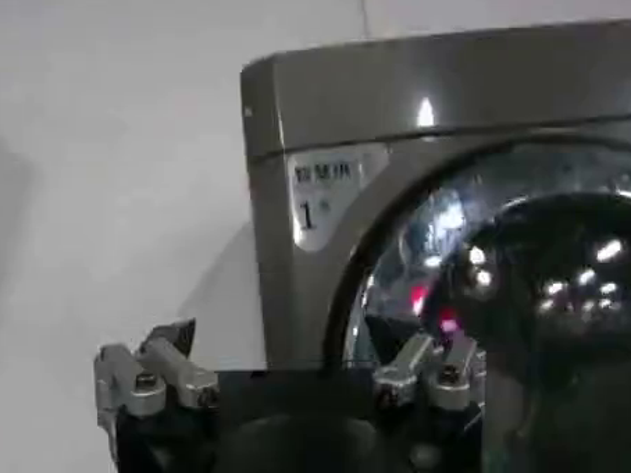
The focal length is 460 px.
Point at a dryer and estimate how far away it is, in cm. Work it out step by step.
Position in the image: (478, 164)
Edge pixels: (471, 31), (501, 328)
Size in pixels = √((501 - 471)² + (328 - 31)²) = 299 px
True size ≈ 37.8 cm
Depth = focal length × true size / size in pixels = 460 × 37.8 / 299 = 58.2 cm
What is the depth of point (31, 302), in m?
1.440
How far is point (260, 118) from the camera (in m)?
0.612
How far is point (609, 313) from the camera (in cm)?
54.7
